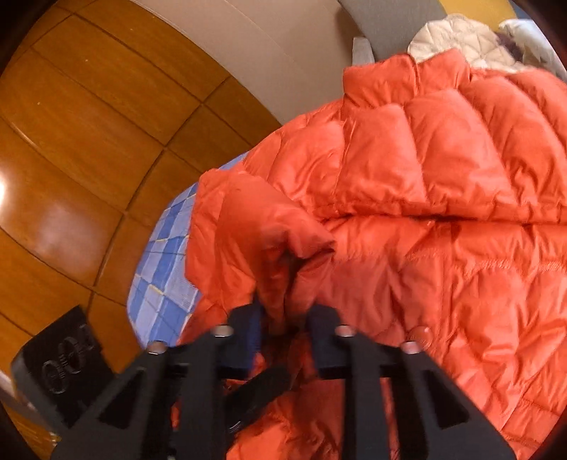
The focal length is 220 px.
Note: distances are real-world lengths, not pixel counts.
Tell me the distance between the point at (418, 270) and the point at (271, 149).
26.4 cm
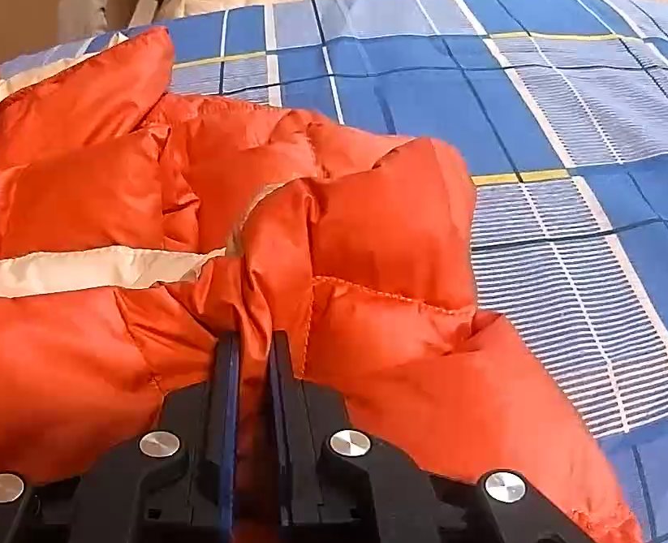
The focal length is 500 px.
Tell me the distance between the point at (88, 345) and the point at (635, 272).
25.0 cm
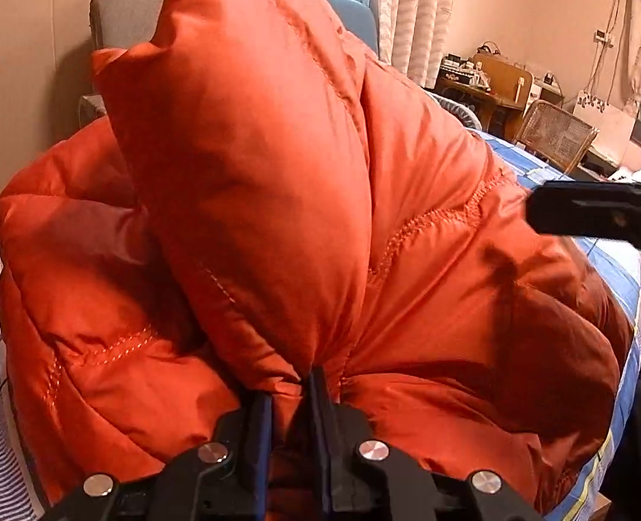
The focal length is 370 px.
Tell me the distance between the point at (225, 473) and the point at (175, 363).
4.9 cm
